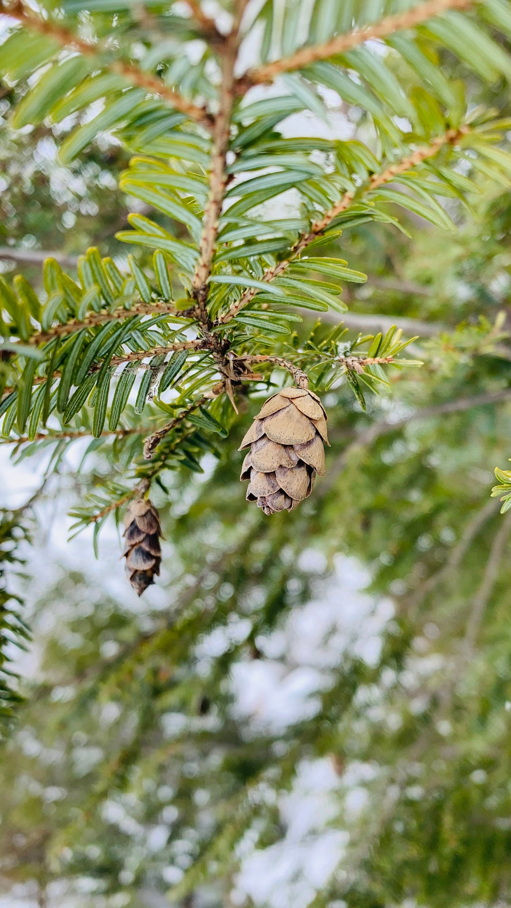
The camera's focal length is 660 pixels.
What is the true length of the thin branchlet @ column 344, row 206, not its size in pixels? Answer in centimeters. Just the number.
5
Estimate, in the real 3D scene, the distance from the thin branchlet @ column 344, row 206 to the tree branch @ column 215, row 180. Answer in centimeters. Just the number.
3
